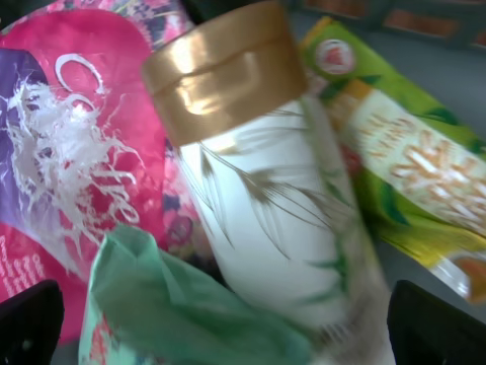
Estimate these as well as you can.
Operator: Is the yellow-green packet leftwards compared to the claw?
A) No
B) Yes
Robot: A) No
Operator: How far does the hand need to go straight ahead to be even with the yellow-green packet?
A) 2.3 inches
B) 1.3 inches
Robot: B) 1.3 inches
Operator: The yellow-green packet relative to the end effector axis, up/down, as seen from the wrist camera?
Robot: 0.5 inches up.
